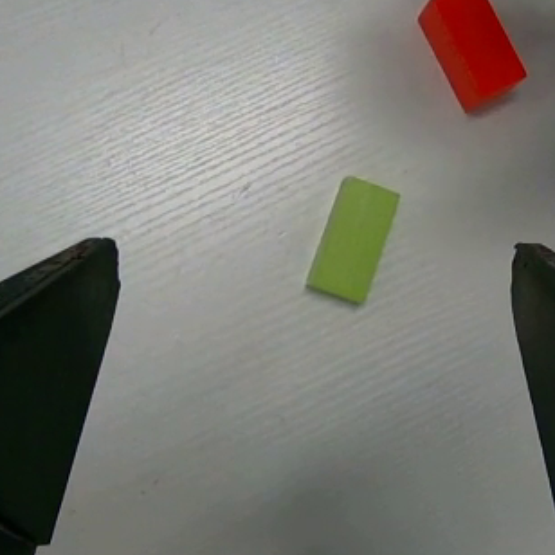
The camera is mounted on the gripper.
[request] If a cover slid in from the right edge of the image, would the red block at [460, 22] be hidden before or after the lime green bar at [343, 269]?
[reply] before
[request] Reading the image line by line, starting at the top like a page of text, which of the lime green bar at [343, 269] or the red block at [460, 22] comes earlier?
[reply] the red block
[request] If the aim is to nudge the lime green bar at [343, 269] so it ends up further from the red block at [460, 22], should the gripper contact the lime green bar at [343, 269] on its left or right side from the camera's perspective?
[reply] right
